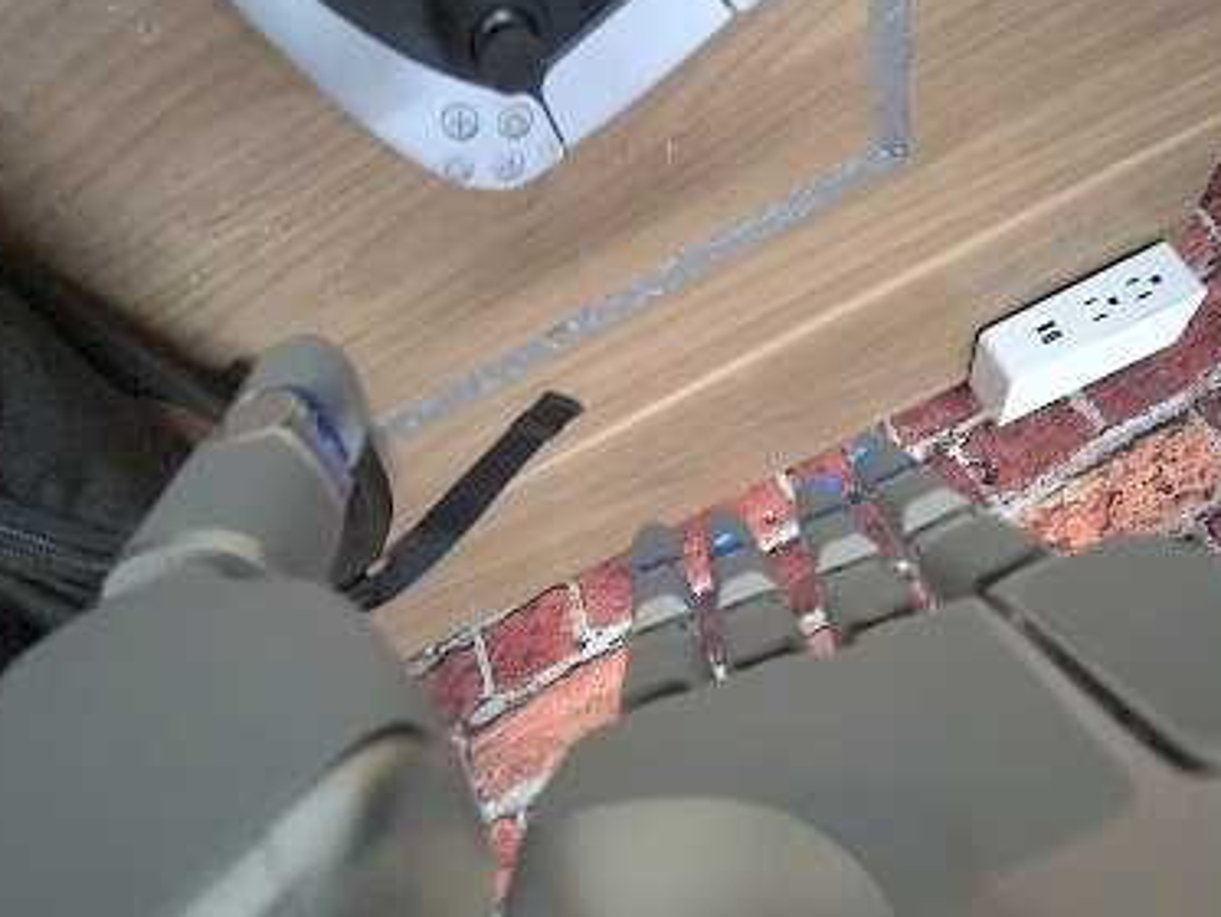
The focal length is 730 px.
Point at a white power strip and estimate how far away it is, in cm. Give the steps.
Pixel: (1088, 332)
Edges: (1064, 290), (1106, 375)
Apparent size = sqrt((1106 - 1064)^2 + (375 - 290)^2) = 95 px
True size ≈ 7.1 cm
Distance = focal length * true size / apparent size = 730 * 7.1 / 95 = 54.6 cm
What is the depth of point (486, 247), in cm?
31.5
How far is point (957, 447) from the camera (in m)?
0.58
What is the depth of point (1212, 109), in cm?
41.7
